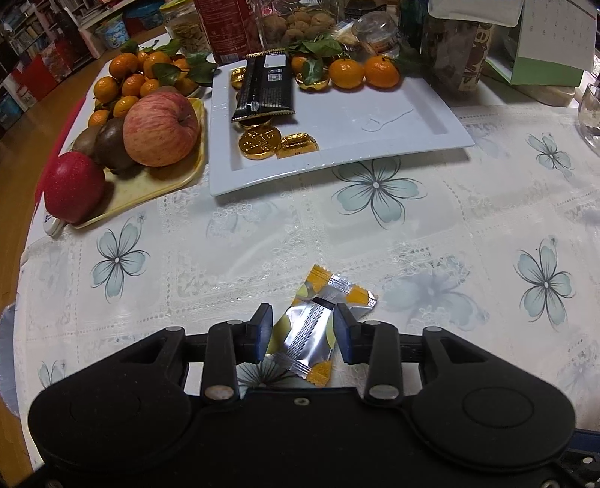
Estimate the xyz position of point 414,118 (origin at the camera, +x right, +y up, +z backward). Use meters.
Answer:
(0.118, 0.134, -0.259)

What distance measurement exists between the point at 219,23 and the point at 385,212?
325 millimetres

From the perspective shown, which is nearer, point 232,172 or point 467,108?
point 232,172

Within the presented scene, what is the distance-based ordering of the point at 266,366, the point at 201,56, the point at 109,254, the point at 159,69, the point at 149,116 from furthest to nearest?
1. the point at 201,56
2. the point at 159,69
3. the point at 109,254
4. the point at 149,116
5. the point at 266,366

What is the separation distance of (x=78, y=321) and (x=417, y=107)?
1.391 ft

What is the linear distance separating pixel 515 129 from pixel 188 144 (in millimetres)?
378

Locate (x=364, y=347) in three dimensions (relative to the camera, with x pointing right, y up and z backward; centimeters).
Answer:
(2.3, -3.9, -10.0)

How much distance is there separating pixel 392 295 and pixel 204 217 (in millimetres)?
170

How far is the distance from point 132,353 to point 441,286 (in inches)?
7.85

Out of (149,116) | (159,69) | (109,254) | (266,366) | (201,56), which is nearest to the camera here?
(266,366)

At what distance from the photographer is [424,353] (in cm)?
8.7

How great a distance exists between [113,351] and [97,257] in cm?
10.3

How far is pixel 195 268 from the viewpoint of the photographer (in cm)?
21.9

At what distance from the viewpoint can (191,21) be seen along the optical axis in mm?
310

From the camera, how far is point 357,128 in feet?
0.853

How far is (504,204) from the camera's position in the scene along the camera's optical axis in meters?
0.214

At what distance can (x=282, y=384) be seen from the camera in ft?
0.583

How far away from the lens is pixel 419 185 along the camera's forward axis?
23.0 centimetres

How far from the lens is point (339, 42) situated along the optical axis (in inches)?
11.43

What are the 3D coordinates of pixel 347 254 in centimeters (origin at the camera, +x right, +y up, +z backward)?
(3.4, -0.7, -21.0)

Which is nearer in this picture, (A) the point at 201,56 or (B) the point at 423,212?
(B) the point at 423,212

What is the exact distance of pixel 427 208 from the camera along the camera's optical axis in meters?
0.219

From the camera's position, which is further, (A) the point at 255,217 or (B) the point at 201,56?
(B) the point at 201,56
